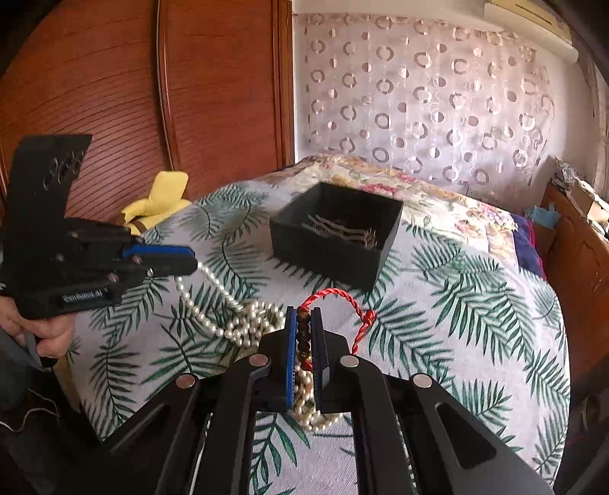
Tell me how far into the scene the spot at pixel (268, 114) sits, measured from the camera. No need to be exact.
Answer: approx. 114cm
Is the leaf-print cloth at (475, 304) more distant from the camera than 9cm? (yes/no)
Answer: yes
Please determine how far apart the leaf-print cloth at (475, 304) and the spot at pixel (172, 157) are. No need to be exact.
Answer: approx. 102cm
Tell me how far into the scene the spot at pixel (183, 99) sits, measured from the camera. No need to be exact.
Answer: approx. 69cm
